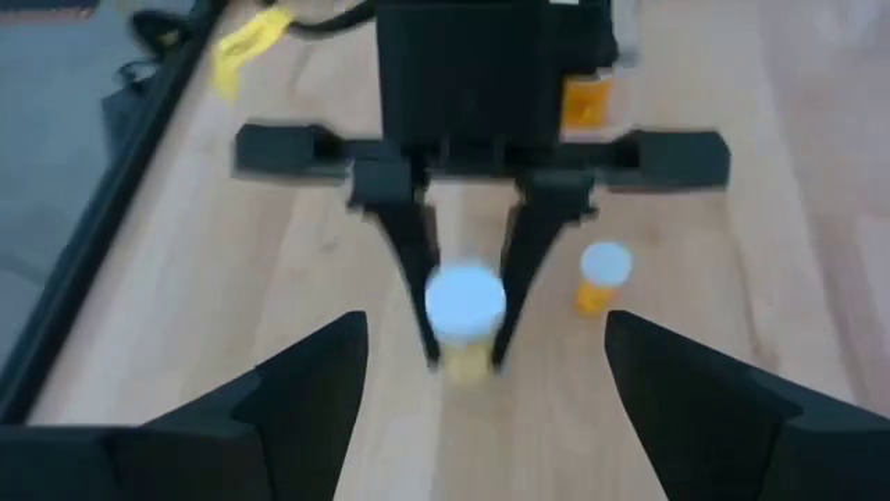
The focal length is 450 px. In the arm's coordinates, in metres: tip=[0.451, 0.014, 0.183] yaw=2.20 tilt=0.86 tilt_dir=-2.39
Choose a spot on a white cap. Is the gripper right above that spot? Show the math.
White cap: at (465, 287)
Going straight down, the gripper lands at: (510, 434)
Offset right in the image ~ -0.009 m
Offset up in the image ~ 0.025 m
Image right, in the arm's axes = (cos(yaw), sin(yaw)) = (cos(2.20), sin(2.20)) = (-0.589, 0.808)
Image up, in the arm's axes = (-sin(yaw), cos(yaw)) = (-0.808, -0.589)
Move = offset right * image right + offset up * image up = -0.009 * (-0.589, 0.808) + 0.025 * (-0.808, -0.589) = (-0.015, -0.022) m
New position = tip + move = (0.451, 0.014) + (-0.015, -0.022) = (0.436, -0.008) m
Length of the move = sqrt((-0.015)**2 + (-0.022)**2) = 0.027 m
Lined up (within 0.02 m)? 0.027 >= 0.02, so no
